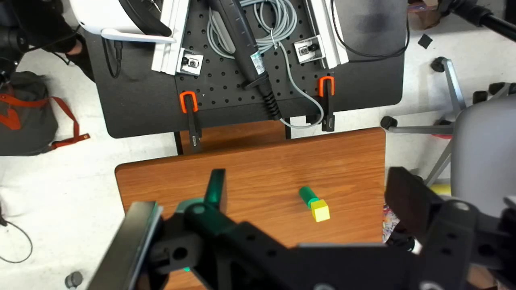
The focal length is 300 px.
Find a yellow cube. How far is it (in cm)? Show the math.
Position in the image: (319, 208)
Edge pixels: (317, 200), (323, 220)
Size in pixels = √((323 - 317)² + (220 - 200)²) = 21 px
True size ≈ 4.1 cm
Distance = focal length × true size / size in pixels = 300 × 4.1 / 21 = 58.6 cm
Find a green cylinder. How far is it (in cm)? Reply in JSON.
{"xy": [307, 194], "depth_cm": 65.9}
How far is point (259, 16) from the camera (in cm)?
55.2
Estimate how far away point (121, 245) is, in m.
0.092
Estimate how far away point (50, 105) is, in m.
1.205
